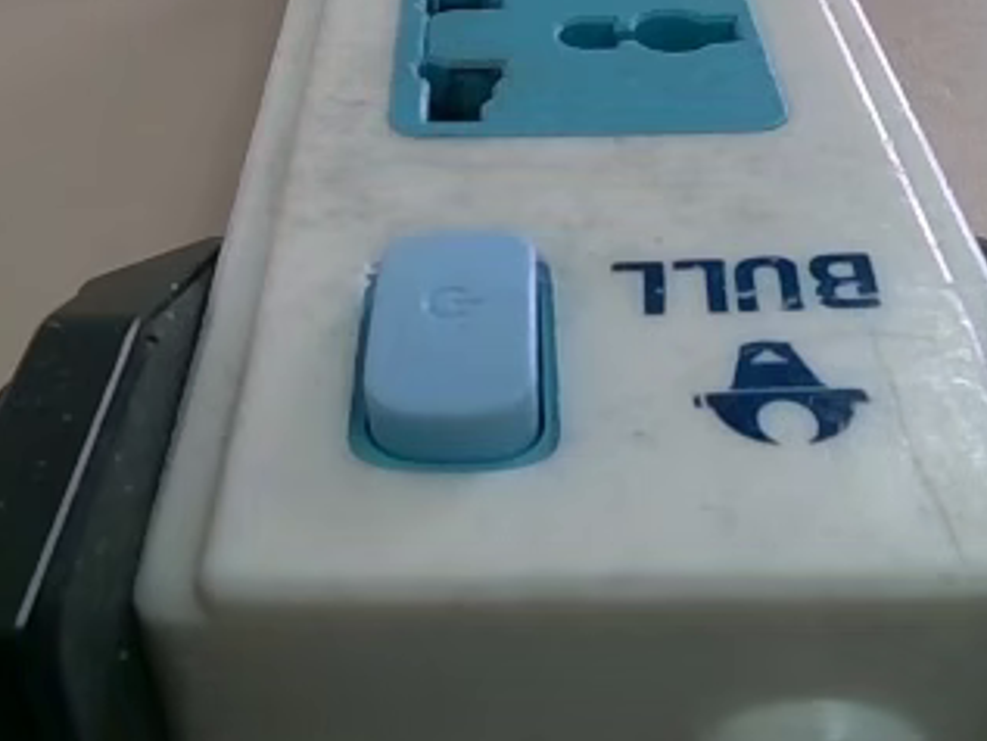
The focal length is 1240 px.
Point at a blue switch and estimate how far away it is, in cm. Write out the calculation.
Position in the image: (456, 350)
Edges: (359, 350), (549, 350)
Size in the image = 549 − 359 = 190 px
True size ≈ 1.1 cm
Depth = focal length × true size / size in the image = 1240 × 1.1 / 190 = 7.2 cm
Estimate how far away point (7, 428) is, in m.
0.071
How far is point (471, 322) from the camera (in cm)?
7.6
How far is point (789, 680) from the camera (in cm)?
6.8
